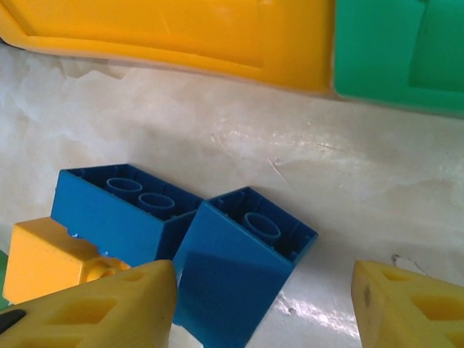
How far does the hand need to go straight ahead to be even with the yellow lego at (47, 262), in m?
About 0.020 m.
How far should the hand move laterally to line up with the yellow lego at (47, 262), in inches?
Left by 3.1 in.
